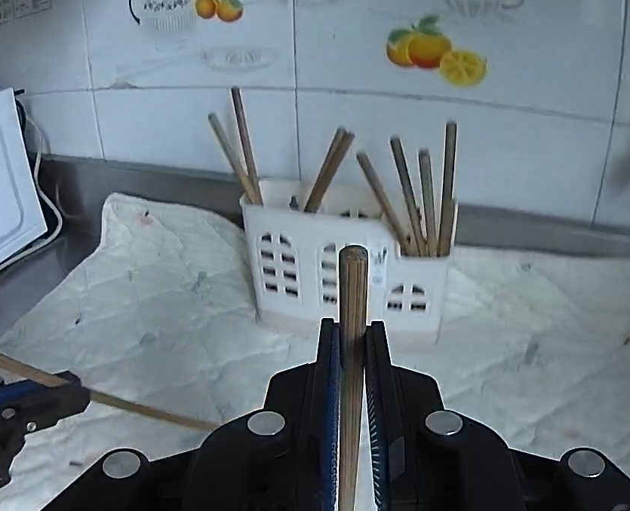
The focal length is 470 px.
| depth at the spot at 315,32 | 44 cm |
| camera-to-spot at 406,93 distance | 44 cm |
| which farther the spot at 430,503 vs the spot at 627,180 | the spot at 627,180 |
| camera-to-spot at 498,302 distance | 47 cm |
